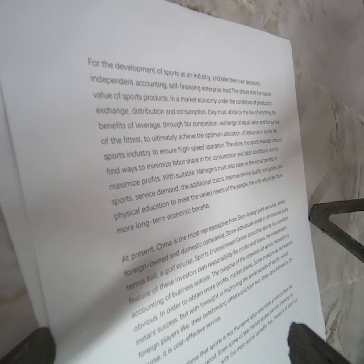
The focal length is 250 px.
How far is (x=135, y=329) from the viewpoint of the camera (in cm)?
11.4

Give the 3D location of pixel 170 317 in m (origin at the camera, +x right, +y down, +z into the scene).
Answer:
(-0.007, 0.067, 0.126)

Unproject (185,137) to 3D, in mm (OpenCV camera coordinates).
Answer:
(2, -23, 141)

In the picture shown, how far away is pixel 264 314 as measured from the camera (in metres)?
0.17

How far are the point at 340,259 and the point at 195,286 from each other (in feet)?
0.65

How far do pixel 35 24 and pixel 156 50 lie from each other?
0.06 meters

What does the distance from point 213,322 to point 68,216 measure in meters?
0.10

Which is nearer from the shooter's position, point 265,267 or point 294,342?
point 294,342

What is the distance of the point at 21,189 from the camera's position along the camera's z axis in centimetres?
9.0

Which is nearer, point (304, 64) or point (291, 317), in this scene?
point (291, 317)

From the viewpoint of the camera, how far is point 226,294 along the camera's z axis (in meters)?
0.15

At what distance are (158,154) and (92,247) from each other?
0.05 m

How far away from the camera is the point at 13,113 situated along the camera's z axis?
91mm

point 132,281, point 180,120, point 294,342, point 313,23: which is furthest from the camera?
point 313,23

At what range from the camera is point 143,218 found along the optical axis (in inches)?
4.75

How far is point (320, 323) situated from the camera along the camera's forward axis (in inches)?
8.84

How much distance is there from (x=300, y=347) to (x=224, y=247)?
7.5 cm

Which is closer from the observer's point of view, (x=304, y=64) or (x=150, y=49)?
(x=150, y=49)

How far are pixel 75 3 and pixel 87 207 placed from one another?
82 millimetres

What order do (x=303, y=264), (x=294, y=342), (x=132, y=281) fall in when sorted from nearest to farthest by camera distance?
(x=294, y=342)
(x=132, y=281)
(x=303, y=264)

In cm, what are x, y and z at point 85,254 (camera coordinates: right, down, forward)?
(-4.2, 2.9, 10.2)

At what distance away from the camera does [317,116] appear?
0.24 m

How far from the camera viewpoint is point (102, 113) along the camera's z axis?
112 mm
